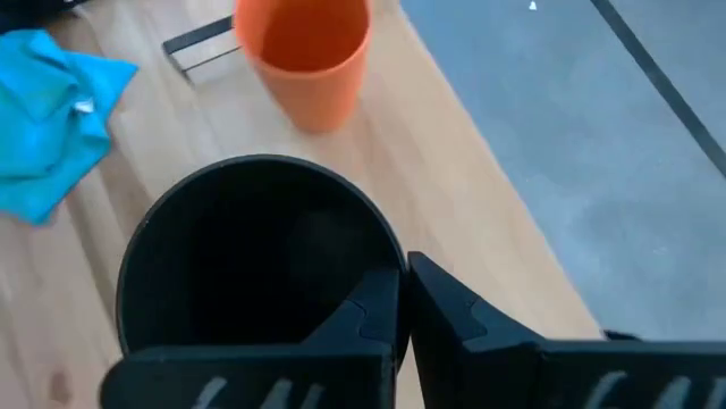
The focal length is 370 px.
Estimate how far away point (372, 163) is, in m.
0.305
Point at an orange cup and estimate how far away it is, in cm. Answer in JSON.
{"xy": [303, 38], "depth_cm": 26.2}
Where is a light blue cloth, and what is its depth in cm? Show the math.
Pixel: (61, 85)
Edge pixels: (13, 214), (68, 52)
Apparent size = √((68 − 13)² + (214 − 52)²) = 171 px
Actual size ≈ 20.7 cm
Distance = focal length × actual size ÷ apparent size = 370 × 20.7 ÷ 171 = 44.8 cm
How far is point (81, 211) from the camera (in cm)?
42.5
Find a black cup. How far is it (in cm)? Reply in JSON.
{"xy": [263, 236], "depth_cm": 14.8}
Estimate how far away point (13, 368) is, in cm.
38.3
